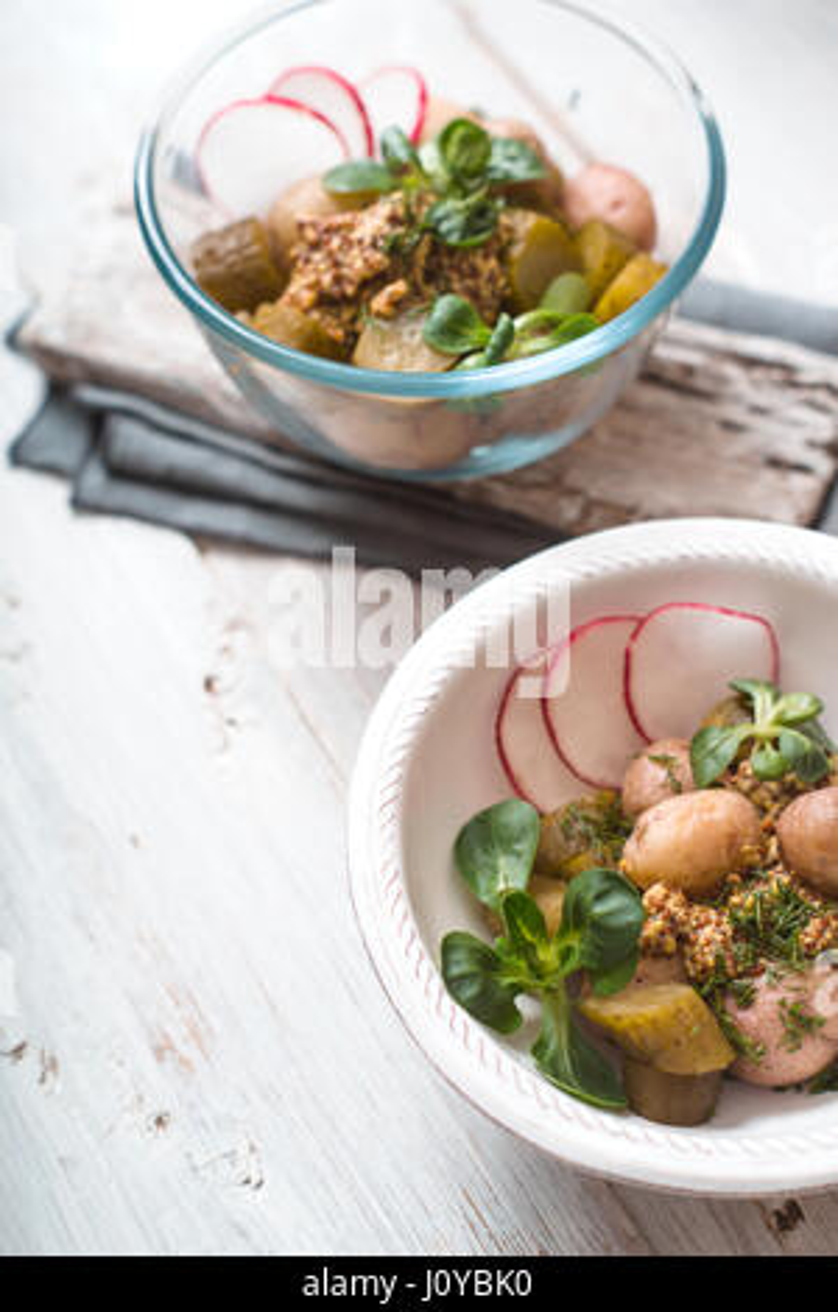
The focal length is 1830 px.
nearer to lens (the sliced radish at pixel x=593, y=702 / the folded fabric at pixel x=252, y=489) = the sliced radish
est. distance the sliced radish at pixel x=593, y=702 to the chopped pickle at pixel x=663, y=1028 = 8.0 centimeters
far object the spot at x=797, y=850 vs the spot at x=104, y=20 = the spot at x=104, y=20
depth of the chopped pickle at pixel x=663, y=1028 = 34.8 centimeters
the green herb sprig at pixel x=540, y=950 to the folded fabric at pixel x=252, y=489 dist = 15.8 centimeters
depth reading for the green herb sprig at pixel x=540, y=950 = 36.2 centimeters
